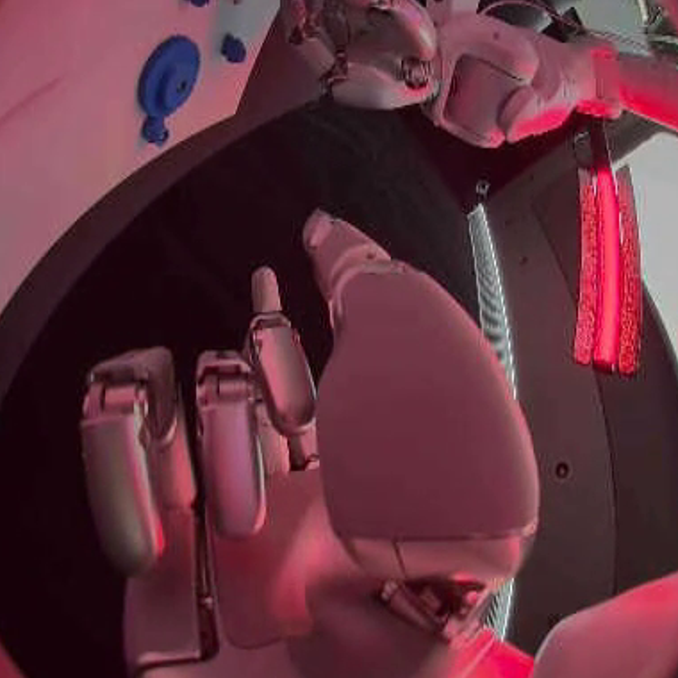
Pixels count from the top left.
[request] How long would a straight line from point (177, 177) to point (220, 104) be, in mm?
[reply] 97
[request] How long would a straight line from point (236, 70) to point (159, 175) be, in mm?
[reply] 138
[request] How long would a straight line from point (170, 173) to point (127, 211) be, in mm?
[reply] 72
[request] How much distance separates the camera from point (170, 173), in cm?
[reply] 23
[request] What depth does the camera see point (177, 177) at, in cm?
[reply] 25
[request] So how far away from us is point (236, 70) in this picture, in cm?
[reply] 19
